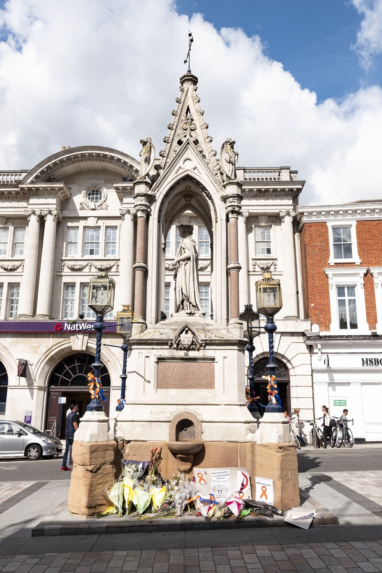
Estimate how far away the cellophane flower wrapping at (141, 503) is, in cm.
637.9
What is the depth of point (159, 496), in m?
6.508
